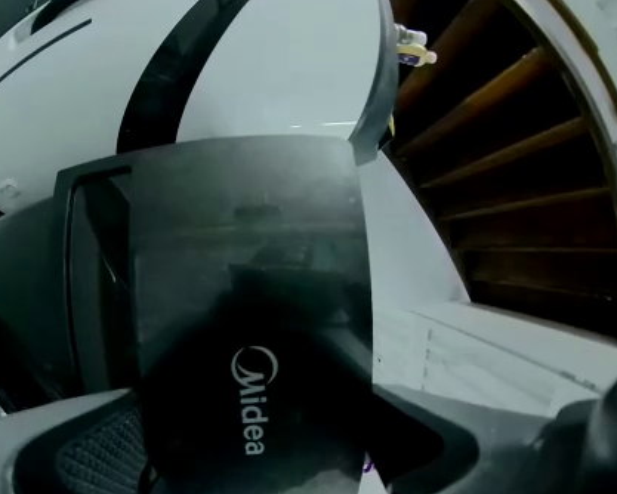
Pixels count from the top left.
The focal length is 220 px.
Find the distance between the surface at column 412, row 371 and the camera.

2645 millimetres

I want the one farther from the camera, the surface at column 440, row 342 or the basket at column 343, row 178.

not in frame

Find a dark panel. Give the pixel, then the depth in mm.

column 235, row 318, 65 millimetres

